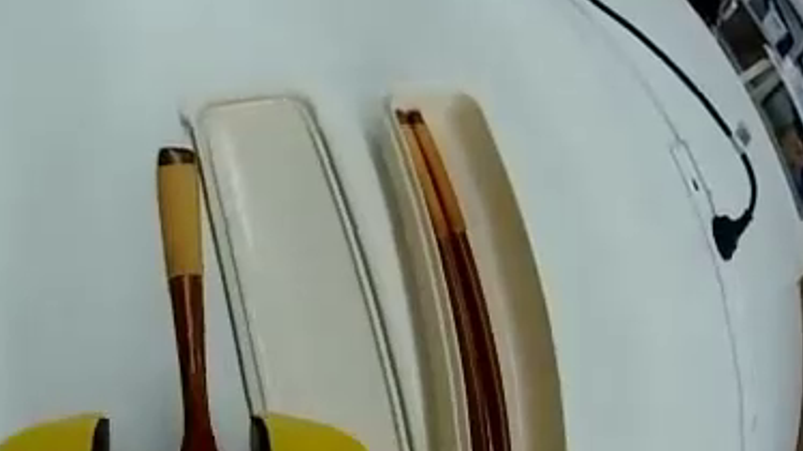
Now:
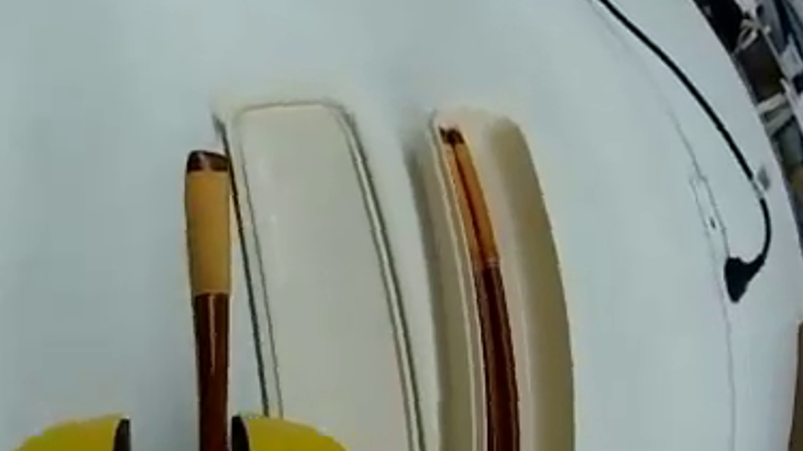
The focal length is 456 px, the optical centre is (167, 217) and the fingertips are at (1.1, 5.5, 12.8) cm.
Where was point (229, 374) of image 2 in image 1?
[207, 351]
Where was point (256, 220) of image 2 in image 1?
[225, 210]
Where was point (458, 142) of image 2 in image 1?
[418, 123]
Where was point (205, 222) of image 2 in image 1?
[177, 212]
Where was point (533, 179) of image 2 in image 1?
[496, 155]
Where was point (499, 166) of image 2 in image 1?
[462, 146]
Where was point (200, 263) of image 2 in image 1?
[174, 250]
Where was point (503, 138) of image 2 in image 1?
[464, 118]
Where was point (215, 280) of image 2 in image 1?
[189, 263]
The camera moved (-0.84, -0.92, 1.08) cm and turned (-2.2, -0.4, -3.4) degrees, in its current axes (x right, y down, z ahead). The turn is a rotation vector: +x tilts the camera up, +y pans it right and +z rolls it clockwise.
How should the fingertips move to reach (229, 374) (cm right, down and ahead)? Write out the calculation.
In image 1: (207, 351)
Lens distortion: too large to triangulate
Estimated depth ≈ 14.1 cm
Right of the camera ≈ 2.0 cm
Down from the camera ≈ 5.1 cm
From the fingertips = (right, down, depth) - fingertips = (2.0, 5.1, 14.1) - (1.1, 5.5, 12.8) = (0.9, -0.4, 1.3) cm
If I closed now, would that point be between the fingertips? maybe
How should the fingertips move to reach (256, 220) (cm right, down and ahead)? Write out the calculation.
In image 1: (225, 210)
Lens distortion: small
With the camera's turn undone = (225, 210) rotated by (2.2, 0.4, 3.4) degrees = (229, 196)
Disparity in x = 229 - 256 = -27 px
Pixels from centre = 229 - 167 = 62 px
Depth = (focal length * move right - pixels from centre * move ahead) / disparity = (456 * (-0.84) - 62 * 1.08) / (-27) = (-383.04 - 66.96) / (-27) = -450 / (-27) = 16.7 cm
Right of the camera = (x - centre x) * depth / focal length = (256 - 167) * 16.7 / 456 = 3.3 cm
Down from the camera = (y - centre y) * depth / focal length = (220 - 217) * 16.7 / 456 = 0.1 cm
From the fingertips = (right, down, depth) - fingertips = (3.3, 0.1, 16.7) - (1.1, 5.5, 12.8) = (2.2, -5.4, 3.9) cm
If I closed now, would that point be between the fingertips? no
